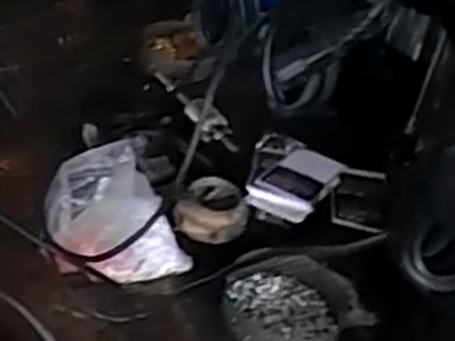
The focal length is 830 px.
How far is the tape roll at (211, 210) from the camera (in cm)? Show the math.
Edges: (173, 210), (249, 210)
Real span ≈ 9.5 cm
Span in pixels = 249 - 173 = 76 px
Depth = focal length · real span / span in pixels = 830 · 9.5 / 76 = 103.8 cm
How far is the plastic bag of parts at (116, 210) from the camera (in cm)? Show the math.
Edges: (79, 154), (142, 283)
Real span ≈ 16.4 cm
Span in pixels = √((142 - 79)² + (283 - 154)²) = 144 px
Depth = focal length · real span / span in pixels = 830 · 16.4 / 144 = 94.5 cm
